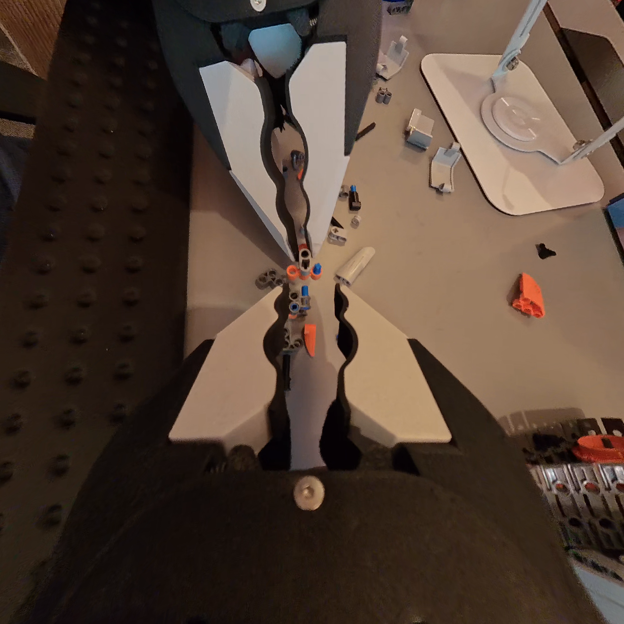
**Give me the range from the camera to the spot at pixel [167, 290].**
Approx. 16.6 cm.

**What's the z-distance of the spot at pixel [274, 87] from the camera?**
Approx. 14.8 cm.

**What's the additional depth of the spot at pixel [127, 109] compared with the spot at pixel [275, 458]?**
Approx. 2.9 cm.

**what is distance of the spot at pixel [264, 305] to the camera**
Approx. 11.2 cm.

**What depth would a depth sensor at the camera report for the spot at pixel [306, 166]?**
Approx. 13.5 cm.

